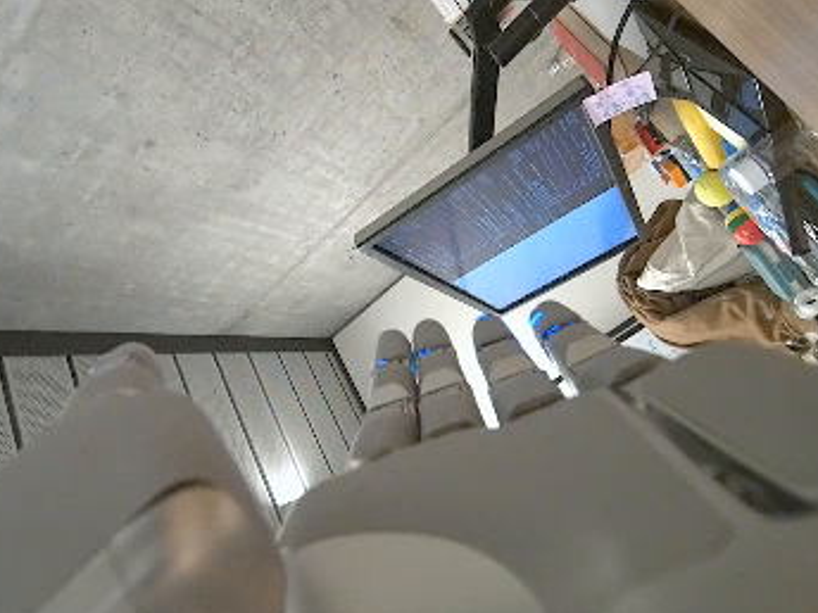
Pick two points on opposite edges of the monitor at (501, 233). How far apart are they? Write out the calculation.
Physical size ≈ 36.4 cm
Opposite edges: (430, 284), (616, 152)
Apparent size = √((616 - 430)² + (284 - 152)²) = 228 px
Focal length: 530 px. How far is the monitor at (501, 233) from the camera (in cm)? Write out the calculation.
Depth = focal length · physical size / apparent size = 530 · 36.4 / 228 = 84.6 cm
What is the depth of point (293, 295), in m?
2.262
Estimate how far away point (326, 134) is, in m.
1.534
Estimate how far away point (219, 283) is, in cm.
190.5
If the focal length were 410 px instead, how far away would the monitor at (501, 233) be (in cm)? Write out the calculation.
Depth = focal length · physical size / apparent size = 410 · 36.4 / 228 = 65.5 cm
